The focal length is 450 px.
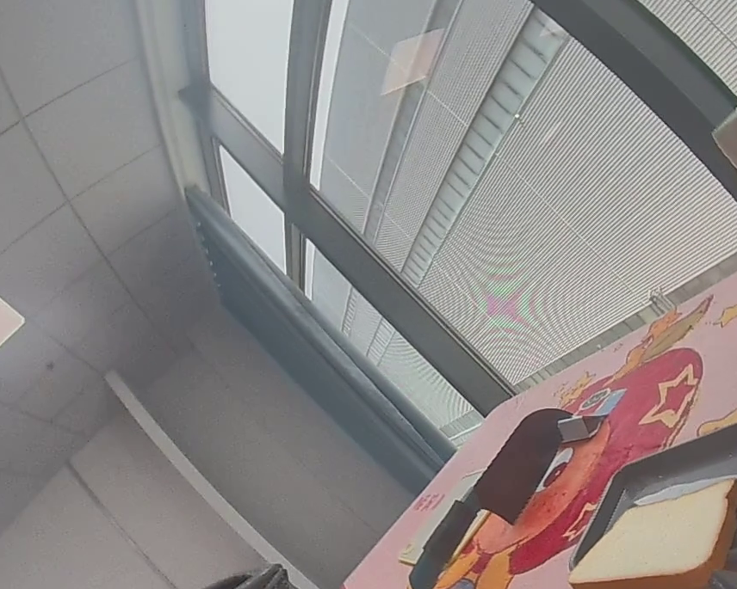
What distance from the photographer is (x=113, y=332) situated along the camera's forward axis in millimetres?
3408

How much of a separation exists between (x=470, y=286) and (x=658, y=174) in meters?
0.806

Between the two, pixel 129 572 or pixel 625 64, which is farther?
pixel 129 572

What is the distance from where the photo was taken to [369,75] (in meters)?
1.230

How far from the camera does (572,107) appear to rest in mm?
806

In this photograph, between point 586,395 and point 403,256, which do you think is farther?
point 403,256

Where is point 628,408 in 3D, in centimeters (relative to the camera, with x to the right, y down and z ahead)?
(27.3, 12.0, 40.7)

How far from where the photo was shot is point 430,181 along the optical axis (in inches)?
51.90

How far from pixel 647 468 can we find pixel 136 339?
4.073 metres

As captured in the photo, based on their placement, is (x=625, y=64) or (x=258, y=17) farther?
(x=258, y=17)

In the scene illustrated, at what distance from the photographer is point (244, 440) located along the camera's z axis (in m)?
4.077

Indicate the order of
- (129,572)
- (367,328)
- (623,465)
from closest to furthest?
(623,465), (367,328), (129,572)

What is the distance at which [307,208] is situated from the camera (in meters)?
2.064

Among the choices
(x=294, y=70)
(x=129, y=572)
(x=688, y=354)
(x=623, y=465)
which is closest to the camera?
(x=623, y=465)

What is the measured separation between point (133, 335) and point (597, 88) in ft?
12.528

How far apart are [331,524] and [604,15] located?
13.673ft

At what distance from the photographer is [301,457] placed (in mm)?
4049

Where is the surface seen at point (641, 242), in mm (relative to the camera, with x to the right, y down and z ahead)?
(589, -131, 859)

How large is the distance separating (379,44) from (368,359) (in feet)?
6.321

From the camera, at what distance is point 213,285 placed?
4070mm

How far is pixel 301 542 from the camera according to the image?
3733mm

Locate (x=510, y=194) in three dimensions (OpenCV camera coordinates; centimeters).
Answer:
(35.3, -26.4, 110.0)

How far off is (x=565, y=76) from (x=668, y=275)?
48.9 centimetres
